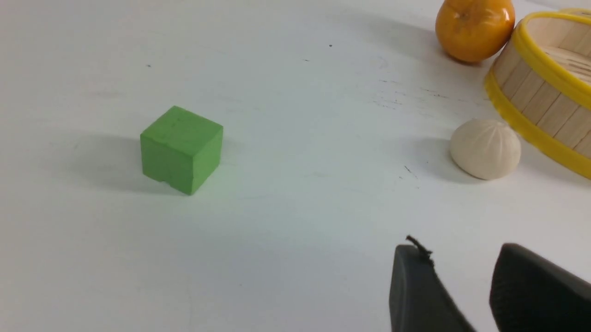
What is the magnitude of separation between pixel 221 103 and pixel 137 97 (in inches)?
2.41

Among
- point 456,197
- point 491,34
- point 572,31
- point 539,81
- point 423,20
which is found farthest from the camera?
point 423,20

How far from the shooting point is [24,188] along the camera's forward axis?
0.773 ft

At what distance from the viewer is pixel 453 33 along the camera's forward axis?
0.44 metres

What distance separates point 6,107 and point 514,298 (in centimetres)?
30.8

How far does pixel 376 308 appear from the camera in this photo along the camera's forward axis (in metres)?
0.23

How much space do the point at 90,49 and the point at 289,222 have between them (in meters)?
0.23

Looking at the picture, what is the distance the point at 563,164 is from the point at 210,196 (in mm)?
310

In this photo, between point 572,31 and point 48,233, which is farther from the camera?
point 572,31

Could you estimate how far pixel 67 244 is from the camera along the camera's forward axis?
0.713 feet

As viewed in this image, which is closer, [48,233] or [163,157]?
[48,233]

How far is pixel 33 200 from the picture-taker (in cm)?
23.1

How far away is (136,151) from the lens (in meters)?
0.27

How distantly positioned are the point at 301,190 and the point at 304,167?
0.91 inches

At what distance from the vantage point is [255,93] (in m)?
0.35

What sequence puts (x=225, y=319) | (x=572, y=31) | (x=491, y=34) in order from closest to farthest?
(x=225, y=319) < (x=491, y=34) < (x=572, y=31)

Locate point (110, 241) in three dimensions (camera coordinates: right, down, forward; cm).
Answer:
(-10.0, 3.8, 22.4)

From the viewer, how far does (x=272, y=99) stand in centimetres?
34.7

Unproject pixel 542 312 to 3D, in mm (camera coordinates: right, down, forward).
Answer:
(56, 33, 97)

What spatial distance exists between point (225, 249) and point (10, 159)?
139mm

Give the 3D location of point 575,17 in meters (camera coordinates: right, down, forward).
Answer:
(0.311, -0.172, 0.467)

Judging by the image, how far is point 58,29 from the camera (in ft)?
1.15

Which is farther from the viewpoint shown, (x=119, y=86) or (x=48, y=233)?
(x=119, y=86)
